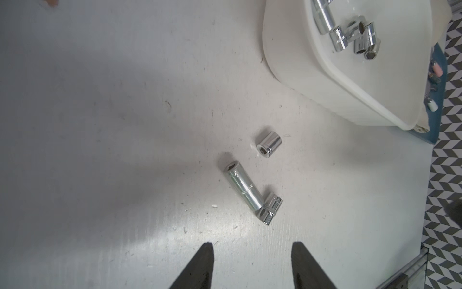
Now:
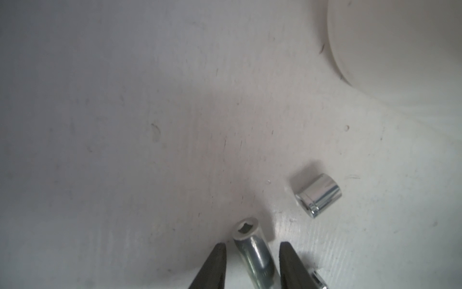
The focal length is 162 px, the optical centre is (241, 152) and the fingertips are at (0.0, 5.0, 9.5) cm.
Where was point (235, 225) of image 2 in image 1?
[223, 169]
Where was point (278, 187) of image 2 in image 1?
[246, 142]
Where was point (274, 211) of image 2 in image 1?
[246, 158]
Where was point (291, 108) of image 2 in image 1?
[248, 93]
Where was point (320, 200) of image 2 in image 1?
[272, 146]
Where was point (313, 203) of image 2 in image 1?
[268, 147]
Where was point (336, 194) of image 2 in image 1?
[279, 142]
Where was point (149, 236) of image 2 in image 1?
[167, 179]
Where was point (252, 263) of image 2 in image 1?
[240, 186]
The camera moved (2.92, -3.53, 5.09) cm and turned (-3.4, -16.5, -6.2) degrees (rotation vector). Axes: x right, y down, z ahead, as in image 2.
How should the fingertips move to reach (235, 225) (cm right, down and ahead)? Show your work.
Same point in image 1: (223, 169)
Lens distortion: small
With the camera's turn undone = (223, 169) rotated by (3.4, 16.5, 6.2) degrees = (269, 160)
Disparity in y = 160 - 225 = -65 px
Pixels from centre = 160 - 152 = 8 px
Depth = (focal length * move down - pixels from centre * move ahead) / disparity = (162 * (-3.53) - 8 * 5.09) / (-65) = (-571.86 - 40.72) / (-65) = -612.58 / (-65) = 9.4 cm
Right of the camera ≈ -0.4 cm
Down from the camera ≈ 4.0 cm
Offset = (right, down, depth) - fingertips = (-0.4, 4.0, 9.4) - (0.0, 5.0, 9.5) = (-0.4, -1.0, -0.1) cm
Would closing now pinch that exact spot? yes
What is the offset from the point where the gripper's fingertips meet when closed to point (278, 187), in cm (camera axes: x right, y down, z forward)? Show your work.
Same point in image 1: (246, 142)
Lens distortion: small
With the camera's turn undone = (246, 142) rotated by (3.4, 16.5, 6.2) degrees = (296, 135)
Disparity in y = 135 - 187 = -52 px
Pixels from centre = 135 - 152 = -17 px
Depth = (focal length * move down - pixels from centre * move ahead) / disparity = (162 * (-3.53) - (-17) * 5.09) / (-52) = (-571.86 - (-86.53)) / (-52) = -485.33 / (-52) = 9.3 cm
Right of the camera = (x - centre x) * depth / focal length = (278 - 241) * 9.3 / 162 = 2.1 cm
Down from the camera = (y - centre y) * depth / focal length = (187 - 152) * 9.3 / 162 = 2.0 cm
Offset = (right, down, depth) - fingertips = (2.1, 2.0, 9.3) - (0.0, 5.0, 9.5) = (2.1, -3.0, -0.2) cm
Would closing now pinch that exact spot? no
